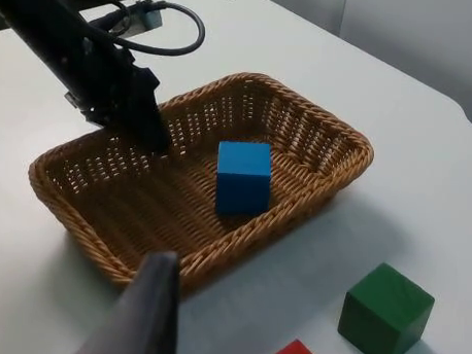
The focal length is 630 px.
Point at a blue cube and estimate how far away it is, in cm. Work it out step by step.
Location: (243, 176)
Opposite edges: (244, 142), (244, 215)
Span in pixels = 215 - 142 = 73 px
True span ≈ 7.2 cm
Distance from the camera = focal length * true span / span in pixels = 630 * 7.2 / 73 = 62.1 cm
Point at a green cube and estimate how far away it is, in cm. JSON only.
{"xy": [385, 310], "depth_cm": 47.9}
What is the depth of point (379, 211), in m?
0.645
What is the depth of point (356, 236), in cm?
61.5
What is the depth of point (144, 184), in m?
0.649
